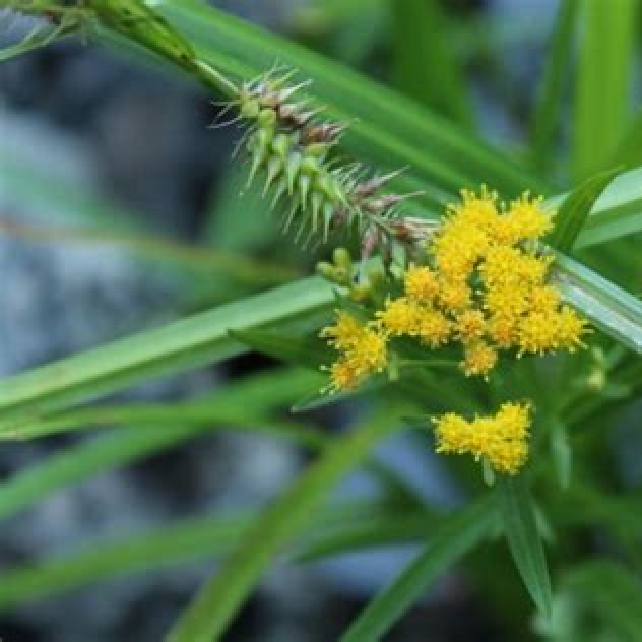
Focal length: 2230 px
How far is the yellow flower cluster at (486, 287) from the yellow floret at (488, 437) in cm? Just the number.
1.8
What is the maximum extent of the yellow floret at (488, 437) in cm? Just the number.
1.1
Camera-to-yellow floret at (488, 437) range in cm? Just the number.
26.2
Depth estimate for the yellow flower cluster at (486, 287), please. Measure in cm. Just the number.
26.2
